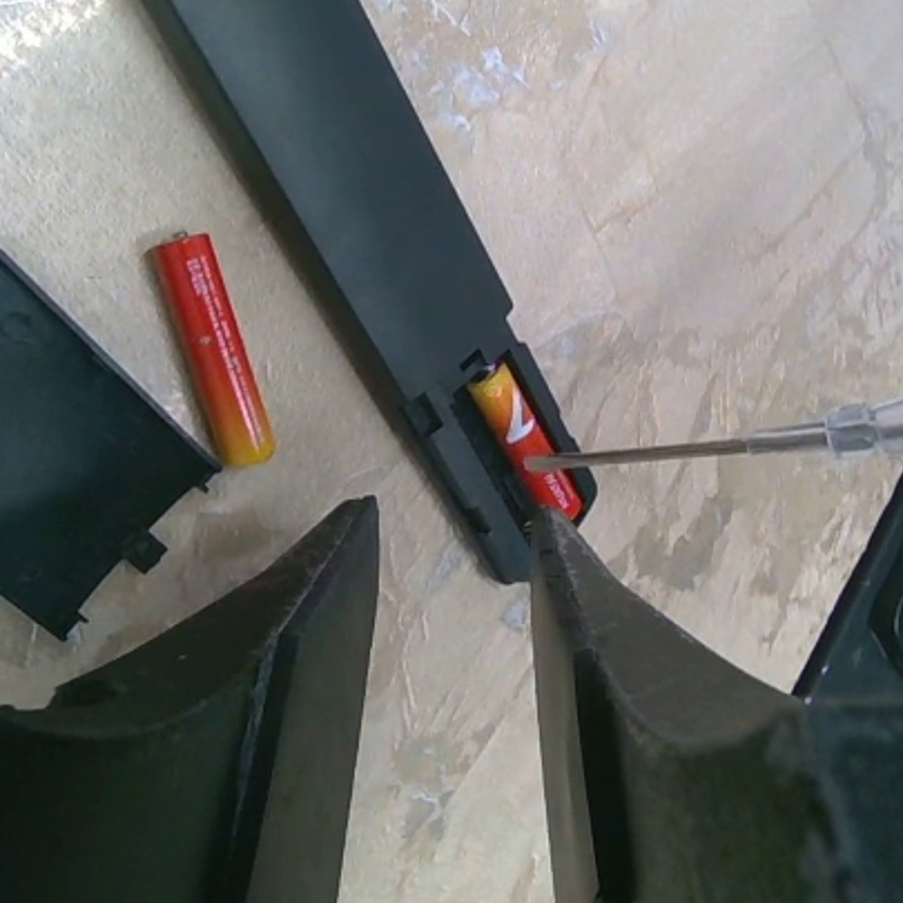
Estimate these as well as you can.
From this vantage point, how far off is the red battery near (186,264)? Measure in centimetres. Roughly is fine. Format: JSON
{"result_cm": 15}
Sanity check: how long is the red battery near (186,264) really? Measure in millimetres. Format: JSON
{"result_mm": 43}
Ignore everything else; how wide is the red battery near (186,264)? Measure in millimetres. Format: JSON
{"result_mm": 10}
